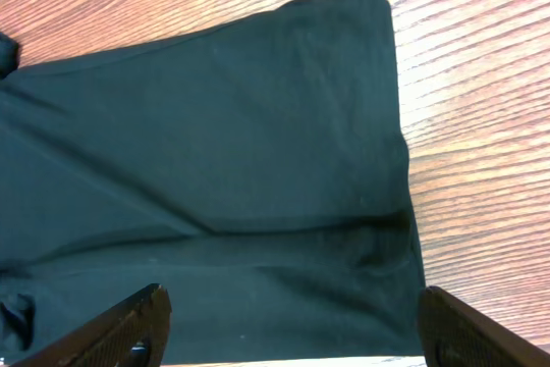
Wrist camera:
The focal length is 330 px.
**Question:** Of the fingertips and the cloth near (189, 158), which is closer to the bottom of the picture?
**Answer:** The fingertips are nearer the bottom of the picture than the cloth near (189, 158).

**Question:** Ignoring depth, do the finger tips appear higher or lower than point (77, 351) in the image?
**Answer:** In the image, the finger tips appear higher than point (77, 351).

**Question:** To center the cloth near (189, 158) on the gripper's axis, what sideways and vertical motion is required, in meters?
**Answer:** Move the gripper 0.095 meters left and 0.034 meters down.

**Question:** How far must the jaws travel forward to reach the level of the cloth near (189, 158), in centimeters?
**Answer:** 21.0 centimeters along the approach axis.

